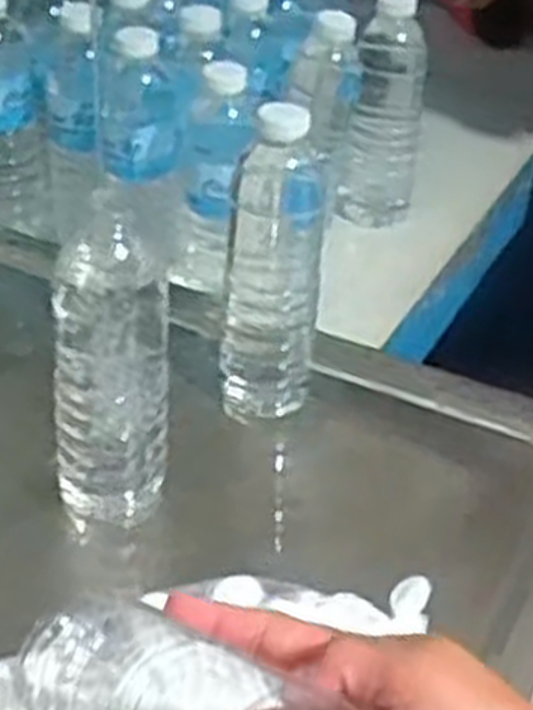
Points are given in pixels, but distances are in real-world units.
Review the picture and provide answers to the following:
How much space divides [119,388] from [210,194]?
0.24 meters

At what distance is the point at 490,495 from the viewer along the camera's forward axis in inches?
29.46

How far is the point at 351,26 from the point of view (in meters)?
0.89

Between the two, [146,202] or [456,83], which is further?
[456,83]

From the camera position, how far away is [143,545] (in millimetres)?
709

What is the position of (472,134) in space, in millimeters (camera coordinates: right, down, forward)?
(214, -230, 1215)

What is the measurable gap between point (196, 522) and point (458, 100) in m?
0.85

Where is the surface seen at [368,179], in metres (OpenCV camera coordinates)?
(0.090, -0.155, 1.037)

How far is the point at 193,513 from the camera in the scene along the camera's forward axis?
73.0cm

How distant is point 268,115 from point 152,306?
0.14 meters

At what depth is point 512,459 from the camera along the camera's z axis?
768mm

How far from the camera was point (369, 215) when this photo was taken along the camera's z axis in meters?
1.06

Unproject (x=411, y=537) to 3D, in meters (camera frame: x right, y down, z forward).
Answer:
(0.090, 0.113, 0.731)

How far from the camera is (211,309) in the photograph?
0.89m

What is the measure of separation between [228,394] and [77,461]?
138 mm

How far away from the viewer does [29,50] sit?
96.6cm

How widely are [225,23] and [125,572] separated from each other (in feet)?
1.55

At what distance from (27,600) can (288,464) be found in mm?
182

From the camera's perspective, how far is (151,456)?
2.231 feet
